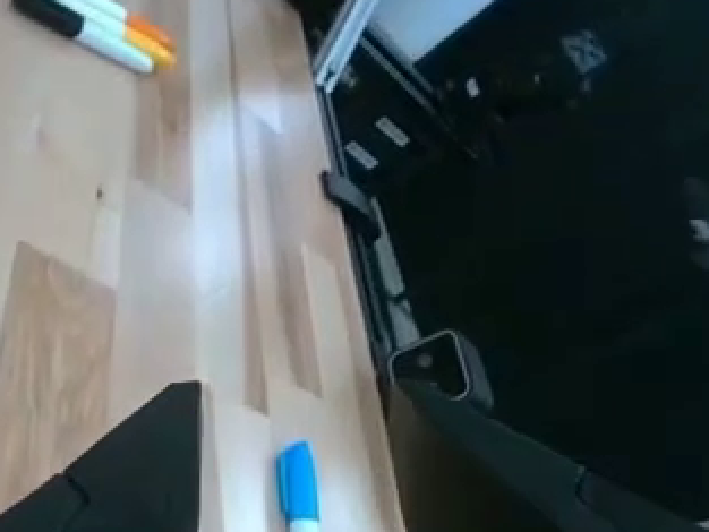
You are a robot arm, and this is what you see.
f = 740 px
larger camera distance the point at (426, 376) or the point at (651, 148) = The point at (651, 148).
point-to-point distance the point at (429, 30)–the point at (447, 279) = 134.0 centimeters.
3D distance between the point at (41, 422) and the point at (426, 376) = 23.2 centimeters.
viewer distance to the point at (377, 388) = 43.1 centimeters.
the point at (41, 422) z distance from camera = 22.7 centimeters.
